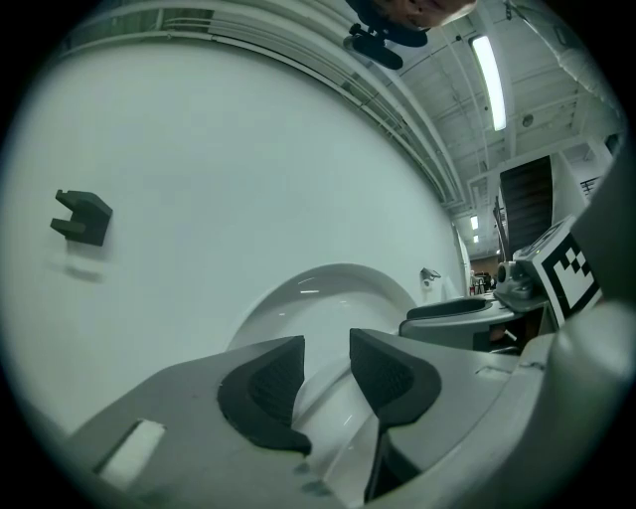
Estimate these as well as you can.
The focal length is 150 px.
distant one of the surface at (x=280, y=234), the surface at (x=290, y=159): surface at (x=290, y=159)
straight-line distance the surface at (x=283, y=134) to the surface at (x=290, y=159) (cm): 14.8
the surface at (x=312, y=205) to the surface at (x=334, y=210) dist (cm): 10.7
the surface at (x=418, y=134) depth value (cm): 122.7
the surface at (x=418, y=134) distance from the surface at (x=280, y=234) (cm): 192.6
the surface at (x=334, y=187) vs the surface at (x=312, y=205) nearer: surface at (x=312, y=205)
